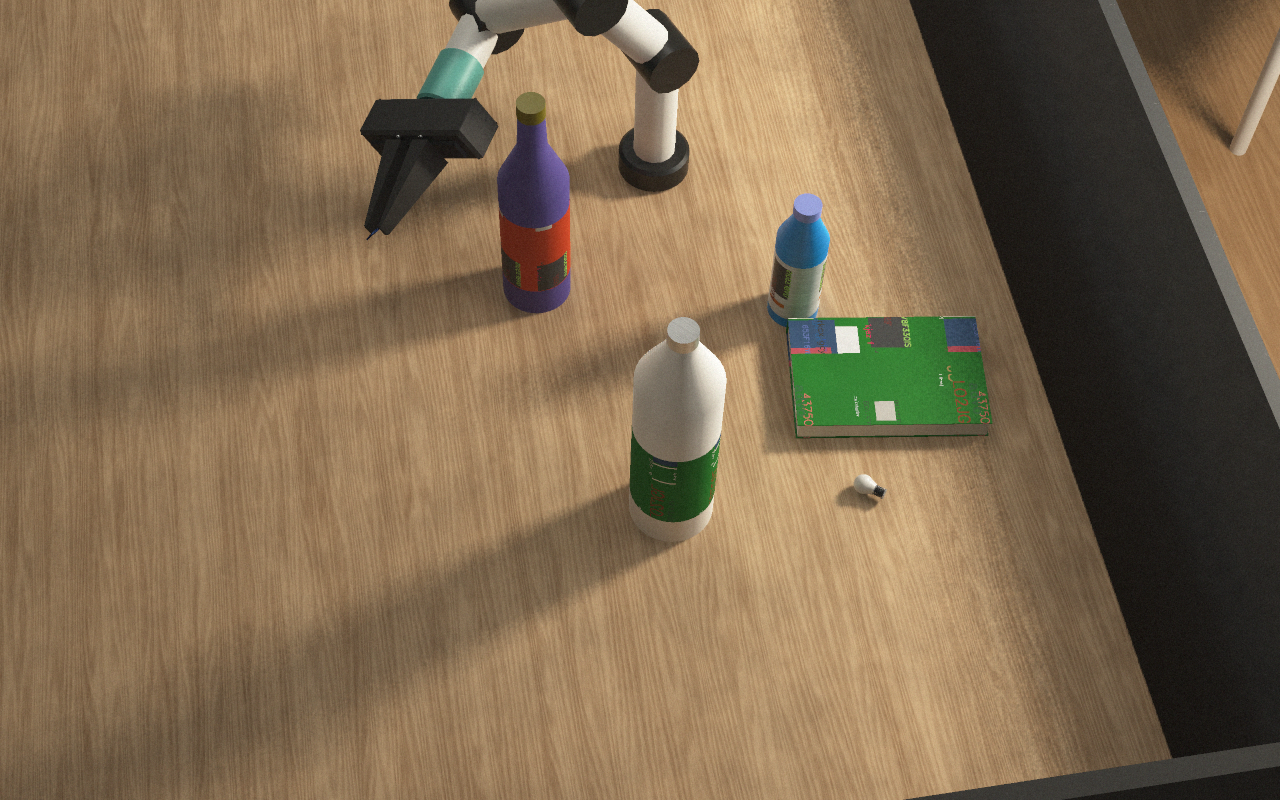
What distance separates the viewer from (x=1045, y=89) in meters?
2.334

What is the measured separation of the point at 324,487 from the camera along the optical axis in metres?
1.992

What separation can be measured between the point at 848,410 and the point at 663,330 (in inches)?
9.13

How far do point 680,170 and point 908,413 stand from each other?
412mm

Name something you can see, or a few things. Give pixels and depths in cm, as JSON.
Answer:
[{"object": "bottle", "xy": [534, 215], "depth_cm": 198.3}]

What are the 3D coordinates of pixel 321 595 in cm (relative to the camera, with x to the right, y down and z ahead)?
(-32.2, 19.8, 192.0)

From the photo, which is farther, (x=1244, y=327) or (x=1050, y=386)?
(x=1050, y=386)

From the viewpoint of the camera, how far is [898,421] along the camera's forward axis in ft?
6.645

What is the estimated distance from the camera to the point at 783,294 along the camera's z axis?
2.078 metres

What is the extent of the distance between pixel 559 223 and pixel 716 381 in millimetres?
330

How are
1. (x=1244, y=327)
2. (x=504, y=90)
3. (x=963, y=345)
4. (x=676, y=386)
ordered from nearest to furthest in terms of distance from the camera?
(x=676, y=386) → (x=1244, y=327) → (x=963, y=345) → (x=504, y=90)

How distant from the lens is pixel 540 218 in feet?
6.524

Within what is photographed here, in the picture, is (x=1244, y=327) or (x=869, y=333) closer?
(x=1244, y=327)

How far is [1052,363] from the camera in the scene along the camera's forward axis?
243.5 cm

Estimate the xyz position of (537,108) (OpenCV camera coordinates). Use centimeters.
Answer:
(-10.2, -29.1, 189.3)

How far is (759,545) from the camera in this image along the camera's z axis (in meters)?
1.965

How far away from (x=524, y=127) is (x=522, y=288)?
23.8cm

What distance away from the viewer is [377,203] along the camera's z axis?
207.5 cm
